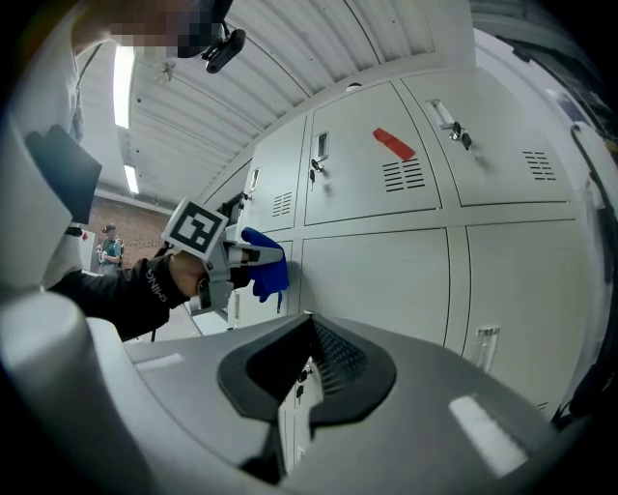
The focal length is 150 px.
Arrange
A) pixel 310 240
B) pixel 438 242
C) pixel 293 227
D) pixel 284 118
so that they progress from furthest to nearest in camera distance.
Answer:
pixel 284 118, pixel 293 227, pixel 310 240, pixel 438 242

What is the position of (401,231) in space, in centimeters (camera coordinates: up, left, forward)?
(2.0, -13.9, 20.6)

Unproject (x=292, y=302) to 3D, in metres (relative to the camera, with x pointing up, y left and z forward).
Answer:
(-0.123, 0.042, 0.296)

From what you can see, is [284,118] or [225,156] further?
[225,156]

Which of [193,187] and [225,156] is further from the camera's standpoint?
[193,187]

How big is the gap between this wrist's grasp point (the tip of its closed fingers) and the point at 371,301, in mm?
149

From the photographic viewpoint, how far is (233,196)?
8.449ft

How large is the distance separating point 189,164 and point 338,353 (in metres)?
3.179

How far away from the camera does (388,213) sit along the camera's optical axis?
22.1 cm

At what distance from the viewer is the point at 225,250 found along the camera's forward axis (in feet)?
0.626

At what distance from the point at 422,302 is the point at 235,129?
2.271 m

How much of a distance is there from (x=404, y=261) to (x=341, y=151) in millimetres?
269

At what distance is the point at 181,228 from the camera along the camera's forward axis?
5.61 inches

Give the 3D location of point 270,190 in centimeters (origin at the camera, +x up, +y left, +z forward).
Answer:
(16.2, 12.5, 41.7)

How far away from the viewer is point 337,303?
0.792 feet

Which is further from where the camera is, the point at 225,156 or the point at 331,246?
the point at 225,156

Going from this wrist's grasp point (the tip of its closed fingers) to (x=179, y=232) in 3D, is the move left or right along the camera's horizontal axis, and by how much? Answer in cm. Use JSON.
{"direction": "left", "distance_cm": 15.5}

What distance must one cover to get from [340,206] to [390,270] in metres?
0.148

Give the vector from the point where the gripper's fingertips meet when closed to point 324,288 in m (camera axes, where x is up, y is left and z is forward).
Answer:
(-0.028, -0.031, 0.154)

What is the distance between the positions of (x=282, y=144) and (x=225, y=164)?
236.0cm

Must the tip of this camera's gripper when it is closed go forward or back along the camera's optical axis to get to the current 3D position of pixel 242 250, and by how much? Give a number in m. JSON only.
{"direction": "forward", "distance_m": 0.106}

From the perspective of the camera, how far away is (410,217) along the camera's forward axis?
19.9cm

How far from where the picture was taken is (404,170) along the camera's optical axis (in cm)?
21.4

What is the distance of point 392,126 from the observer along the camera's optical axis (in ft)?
0.770

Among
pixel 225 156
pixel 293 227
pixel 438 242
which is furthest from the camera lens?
pixel 225 156

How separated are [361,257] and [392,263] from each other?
50 mm

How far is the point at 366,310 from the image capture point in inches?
8.33
